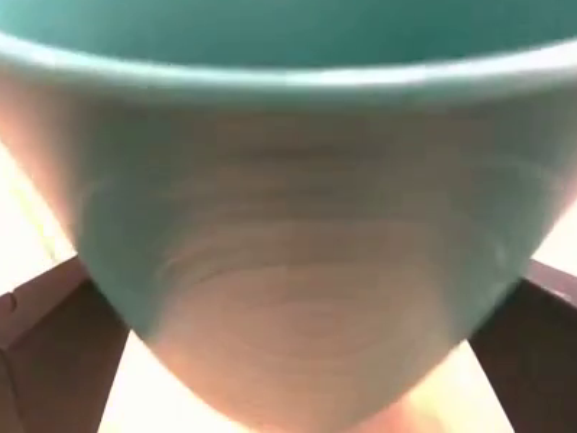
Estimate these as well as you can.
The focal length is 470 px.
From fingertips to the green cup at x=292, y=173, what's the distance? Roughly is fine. Approximately 0.07 metres.
